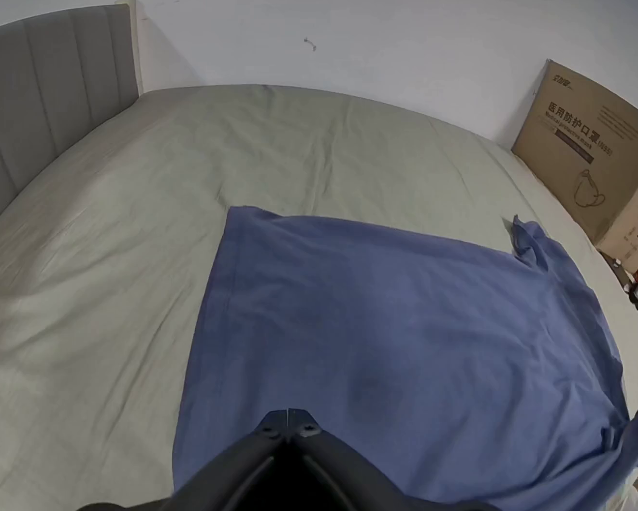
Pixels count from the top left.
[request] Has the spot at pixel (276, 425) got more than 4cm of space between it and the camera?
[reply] Yes
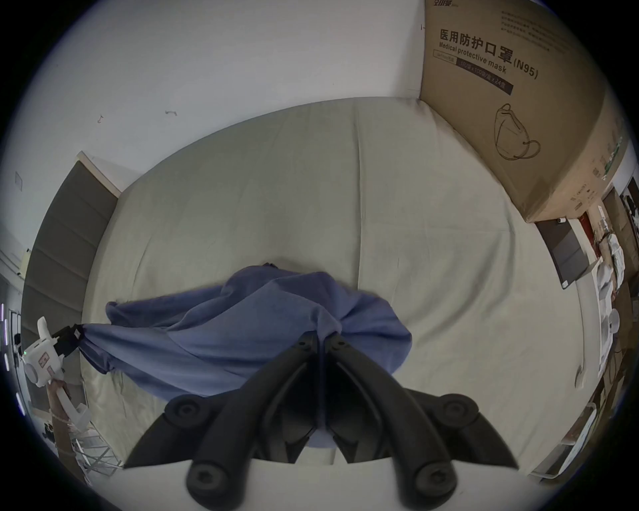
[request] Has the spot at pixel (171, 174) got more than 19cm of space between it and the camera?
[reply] Yes
